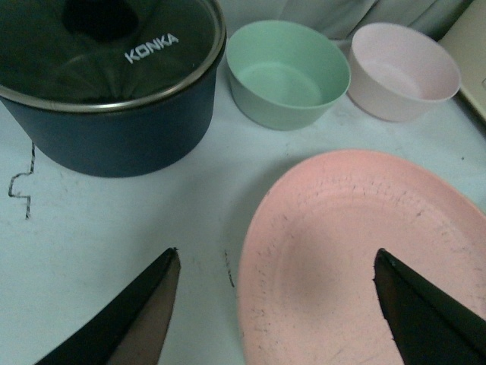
- range to the pink plate at (342, 227) from gripper tips: 16.0 cm
